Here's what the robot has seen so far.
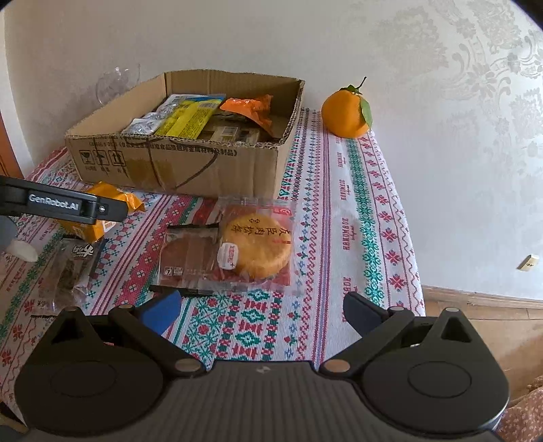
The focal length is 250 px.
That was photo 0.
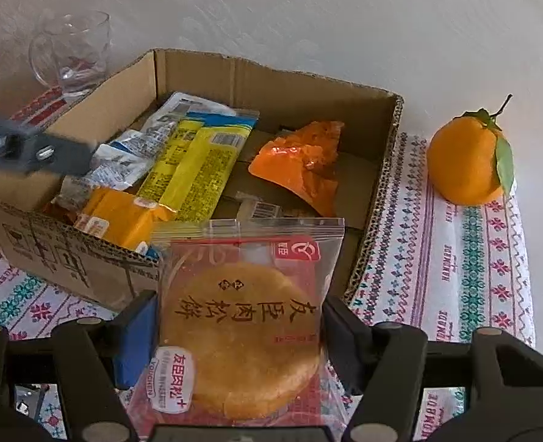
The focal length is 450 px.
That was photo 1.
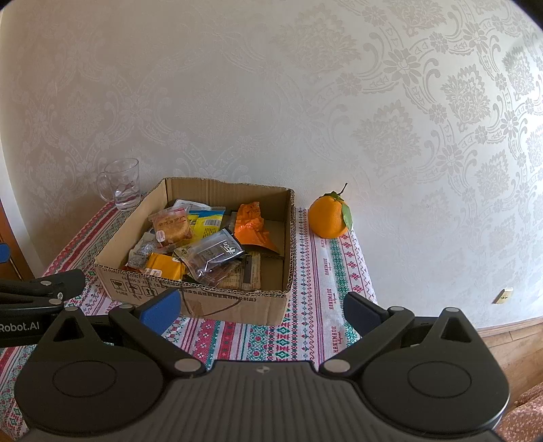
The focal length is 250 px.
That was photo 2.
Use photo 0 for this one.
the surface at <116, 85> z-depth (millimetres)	393
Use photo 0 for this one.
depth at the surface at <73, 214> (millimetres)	122
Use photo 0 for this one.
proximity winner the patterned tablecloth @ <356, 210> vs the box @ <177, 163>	box
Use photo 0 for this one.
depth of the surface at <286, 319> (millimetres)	171
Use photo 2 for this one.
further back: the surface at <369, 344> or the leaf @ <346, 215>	leaf @ <346, 215>
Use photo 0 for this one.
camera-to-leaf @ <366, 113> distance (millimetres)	339
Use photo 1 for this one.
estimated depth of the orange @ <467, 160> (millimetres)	366
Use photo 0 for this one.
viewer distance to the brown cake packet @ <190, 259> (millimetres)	193
